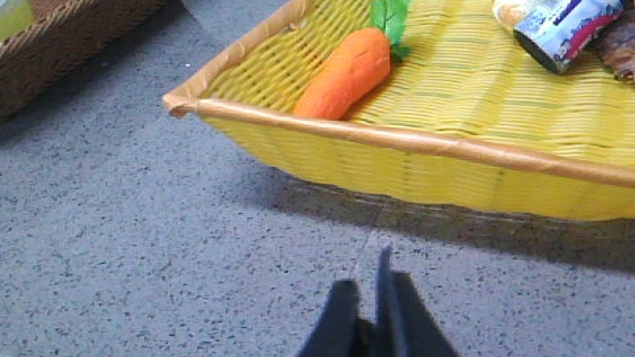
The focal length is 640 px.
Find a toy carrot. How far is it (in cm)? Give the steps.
Position in the image: (357, 66)
Edges: (342, 41), (389, 73)
Size in pixels = √((389 - 342)² + (73 - 41)²) = 57 px
Physical size ≈ 4.1 cm
Distance = focal length · physical size / size in pixels = 640 · 4.1 / 57 = 46.0 cm
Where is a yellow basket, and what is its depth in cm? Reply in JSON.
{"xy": [471, 126], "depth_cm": 42.6}
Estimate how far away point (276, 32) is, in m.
0.449
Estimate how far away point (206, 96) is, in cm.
36.1
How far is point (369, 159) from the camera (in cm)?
32.7
